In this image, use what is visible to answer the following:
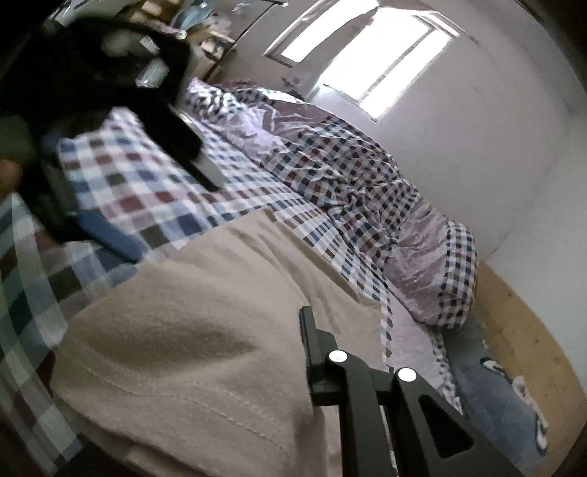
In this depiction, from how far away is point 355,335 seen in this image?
0.28 metres

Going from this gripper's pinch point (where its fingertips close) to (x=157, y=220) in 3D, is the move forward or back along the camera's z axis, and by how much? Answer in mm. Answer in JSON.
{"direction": "forward", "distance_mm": 64}

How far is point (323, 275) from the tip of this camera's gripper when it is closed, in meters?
0.21

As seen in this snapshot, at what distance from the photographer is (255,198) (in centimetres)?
42.8

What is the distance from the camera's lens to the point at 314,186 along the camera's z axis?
2.281ft

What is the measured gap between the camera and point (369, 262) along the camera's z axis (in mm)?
642

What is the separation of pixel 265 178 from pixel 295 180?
13.0 centimetres

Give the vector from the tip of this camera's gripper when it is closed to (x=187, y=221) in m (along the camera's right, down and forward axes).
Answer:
(-0.111, -0.073, 0.096)

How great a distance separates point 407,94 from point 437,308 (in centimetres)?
122.8

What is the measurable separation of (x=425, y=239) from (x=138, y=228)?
2.932 feet

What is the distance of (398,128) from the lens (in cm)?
107.3

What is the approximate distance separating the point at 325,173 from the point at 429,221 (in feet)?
1.66

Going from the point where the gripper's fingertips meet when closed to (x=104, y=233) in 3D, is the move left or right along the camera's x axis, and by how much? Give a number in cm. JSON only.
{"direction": "left", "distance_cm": 12.6}

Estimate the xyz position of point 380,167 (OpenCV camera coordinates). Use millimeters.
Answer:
(387, -370, 857)

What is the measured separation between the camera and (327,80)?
1.14 metres

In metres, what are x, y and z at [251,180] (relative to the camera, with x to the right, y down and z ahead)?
(-0.086, -0.169, 0.491)

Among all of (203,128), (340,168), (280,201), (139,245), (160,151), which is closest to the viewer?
(139,245)

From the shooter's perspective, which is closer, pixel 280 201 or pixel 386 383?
pixel 386 383

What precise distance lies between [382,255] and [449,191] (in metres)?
0.87

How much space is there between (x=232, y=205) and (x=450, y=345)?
0.83 m

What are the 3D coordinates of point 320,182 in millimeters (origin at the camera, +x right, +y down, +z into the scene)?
(102, -236, 703)

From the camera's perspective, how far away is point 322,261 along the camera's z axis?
1.159 feet

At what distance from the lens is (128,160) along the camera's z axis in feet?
0.73

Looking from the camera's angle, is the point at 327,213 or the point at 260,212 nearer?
the point at 260,212

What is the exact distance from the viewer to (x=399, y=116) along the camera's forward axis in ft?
3.43

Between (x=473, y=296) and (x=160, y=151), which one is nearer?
(x=160, y=151)

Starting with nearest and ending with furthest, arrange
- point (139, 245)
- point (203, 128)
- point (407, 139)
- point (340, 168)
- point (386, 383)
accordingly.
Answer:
point (386, 383), point (139, 245), point (203, 128), point (340, 168), point (407, 139)
